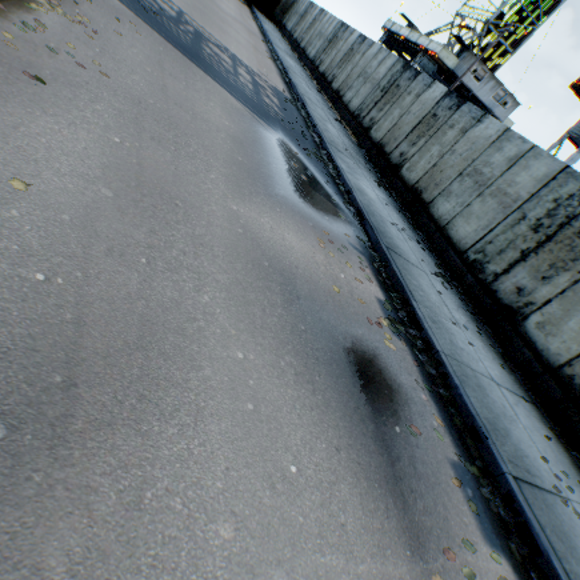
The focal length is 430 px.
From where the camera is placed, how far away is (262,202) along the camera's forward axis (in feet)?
21.6

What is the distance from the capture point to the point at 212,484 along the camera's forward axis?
272cm

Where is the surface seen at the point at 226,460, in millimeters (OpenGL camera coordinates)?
(-443, -1144, -2911)

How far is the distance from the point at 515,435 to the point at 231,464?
4.95 m

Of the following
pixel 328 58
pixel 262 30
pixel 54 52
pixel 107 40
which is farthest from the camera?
pixel 262 30

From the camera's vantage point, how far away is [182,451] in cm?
273

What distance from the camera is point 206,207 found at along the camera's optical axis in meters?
5.22

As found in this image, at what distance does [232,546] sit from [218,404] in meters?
0.93

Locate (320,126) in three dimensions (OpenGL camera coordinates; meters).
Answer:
(1.00, 5.65, -14.49)

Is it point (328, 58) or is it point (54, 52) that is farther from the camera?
point (328, 58)

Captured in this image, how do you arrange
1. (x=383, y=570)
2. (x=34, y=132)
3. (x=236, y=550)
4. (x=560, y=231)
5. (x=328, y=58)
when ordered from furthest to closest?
(x=328, y=58), (x=560, y=231), (x=34, y=132), (x=383, y=570), (x=236, y=550)

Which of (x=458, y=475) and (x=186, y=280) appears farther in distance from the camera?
(x=458, y=475)

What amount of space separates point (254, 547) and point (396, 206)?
38.8 ft

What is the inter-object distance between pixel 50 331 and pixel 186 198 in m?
2.79

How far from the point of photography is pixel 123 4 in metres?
9.37

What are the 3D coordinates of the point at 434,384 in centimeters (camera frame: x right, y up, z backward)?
(197, -130, -615)

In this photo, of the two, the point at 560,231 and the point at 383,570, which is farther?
the point at 560,231

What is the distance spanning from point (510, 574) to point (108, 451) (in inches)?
157

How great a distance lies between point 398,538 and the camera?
11.7 feet

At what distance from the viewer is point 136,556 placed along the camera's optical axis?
2156 millimetres

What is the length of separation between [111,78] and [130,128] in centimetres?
140

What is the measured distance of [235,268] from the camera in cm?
469

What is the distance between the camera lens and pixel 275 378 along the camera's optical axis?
3.87 metres
